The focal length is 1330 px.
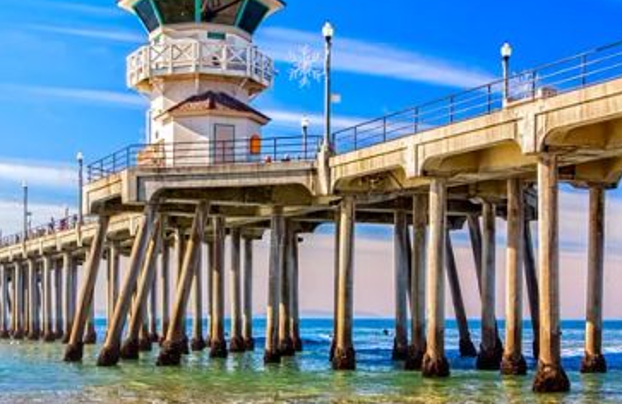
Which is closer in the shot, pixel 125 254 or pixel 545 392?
pixel 545 392

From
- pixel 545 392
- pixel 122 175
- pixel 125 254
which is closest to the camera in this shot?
pixel 545 392

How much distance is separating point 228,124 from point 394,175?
1080 centimetres

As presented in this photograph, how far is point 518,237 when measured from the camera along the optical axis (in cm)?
3299

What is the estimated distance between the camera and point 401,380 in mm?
34913

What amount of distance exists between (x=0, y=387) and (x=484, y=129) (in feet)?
46.0

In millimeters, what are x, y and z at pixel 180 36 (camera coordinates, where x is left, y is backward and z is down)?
(4778, -48709, -6063)

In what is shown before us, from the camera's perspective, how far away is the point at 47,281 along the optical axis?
7393 cm

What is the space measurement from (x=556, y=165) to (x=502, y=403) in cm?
538

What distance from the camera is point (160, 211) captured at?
145 ft

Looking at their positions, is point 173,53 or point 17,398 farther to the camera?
point 173,53

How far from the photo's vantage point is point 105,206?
4570cm

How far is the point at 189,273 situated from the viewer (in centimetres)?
4414

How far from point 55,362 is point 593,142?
1053 inches

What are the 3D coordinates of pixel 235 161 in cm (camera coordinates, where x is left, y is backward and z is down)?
(242, -4274, -129)

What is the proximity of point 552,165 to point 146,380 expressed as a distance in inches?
515

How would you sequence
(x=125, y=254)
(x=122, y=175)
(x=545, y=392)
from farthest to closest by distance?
(x=125, y=254) → (x=122, y=175) → (x=545, y=392)

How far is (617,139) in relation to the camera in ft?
92.6

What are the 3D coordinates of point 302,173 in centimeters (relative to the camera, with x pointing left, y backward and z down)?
(26, -3975, -84)

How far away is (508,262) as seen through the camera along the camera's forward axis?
32.4m

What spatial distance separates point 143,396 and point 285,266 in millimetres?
22369

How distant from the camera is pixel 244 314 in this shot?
188 feet
